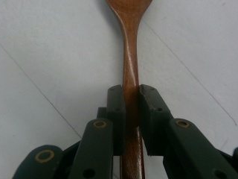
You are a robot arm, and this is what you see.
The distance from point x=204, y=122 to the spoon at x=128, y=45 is 8.5 cm.
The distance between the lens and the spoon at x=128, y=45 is 9.6 cm.
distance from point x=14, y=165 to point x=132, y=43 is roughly 12.2 cm
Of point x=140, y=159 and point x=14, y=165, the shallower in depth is point x=140, y=159.
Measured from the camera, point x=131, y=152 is 8.9 cm away.
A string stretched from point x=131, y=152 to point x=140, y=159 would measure 0.7 cm.
